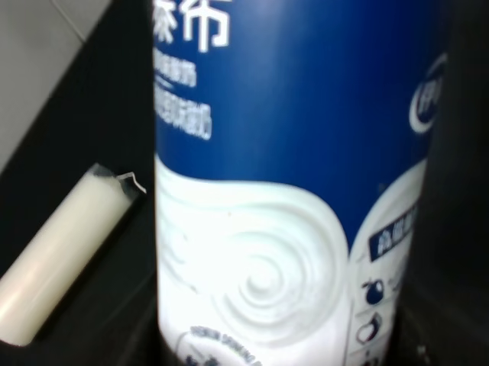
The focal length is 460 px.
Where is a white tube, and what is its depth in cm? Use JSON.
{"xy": [62, 248], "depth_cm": 38.1}
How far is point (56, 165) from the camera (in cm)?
46.5
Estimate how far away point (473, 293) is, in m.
0.329
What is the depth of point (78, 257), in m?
0.390
